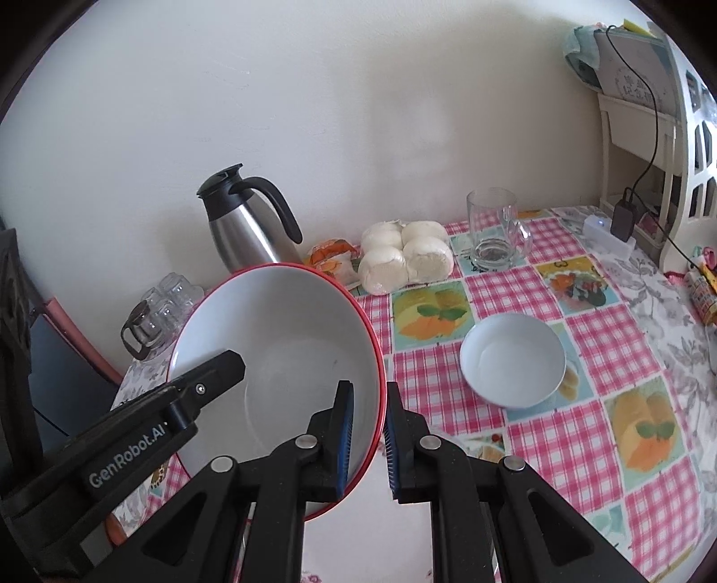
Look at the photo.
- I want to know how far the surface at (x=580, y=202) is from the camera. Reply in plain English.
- Around 47.9 centimetres.
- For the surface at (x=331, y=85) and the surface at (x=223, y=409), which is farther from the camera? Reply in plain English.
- The surface at (x=331, y=85) sits farther back.
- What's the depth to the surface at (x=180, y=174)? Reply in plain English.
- 47.3 centimetres, roughly.
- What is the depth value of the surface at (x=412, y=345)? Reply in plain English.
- Estimated at 35.8 centimetres.
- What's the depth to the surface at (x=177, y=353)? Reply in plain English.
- Somewhere near 11.7 centimetres.
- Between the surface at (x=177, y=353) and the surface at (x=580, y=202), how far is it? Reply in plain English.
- Roughly 79.0 centimetres.
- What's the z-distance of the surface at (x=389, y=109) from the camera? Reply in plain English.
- The camera is 40.5 centimetres from the surface at (x=389, y=109).
